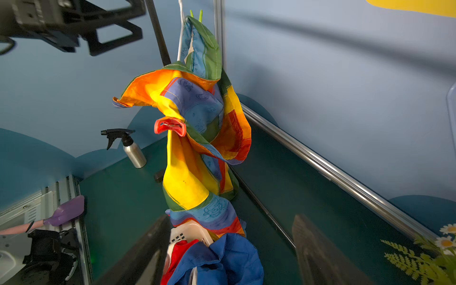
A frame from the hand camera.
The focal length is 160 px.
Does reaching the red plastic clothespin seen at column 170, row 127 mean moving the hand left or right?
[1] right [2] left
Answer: [2]
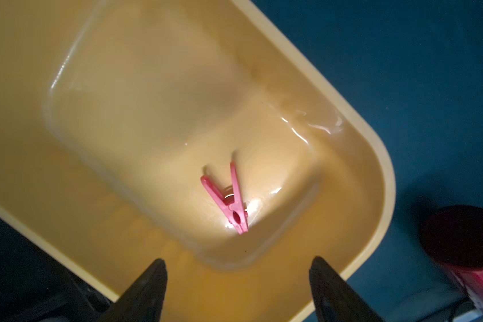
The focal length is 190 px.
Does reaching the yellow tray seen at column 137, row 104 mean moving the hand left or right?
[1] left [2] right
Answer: [1]
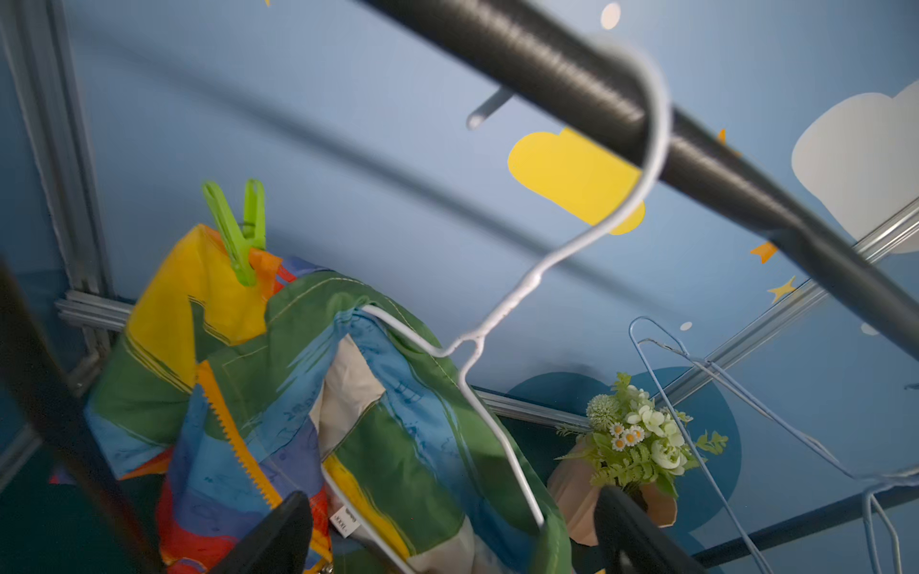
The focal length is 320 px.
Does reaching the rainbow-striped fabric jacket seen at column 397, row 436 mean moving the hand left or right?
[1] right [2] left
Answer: [2]
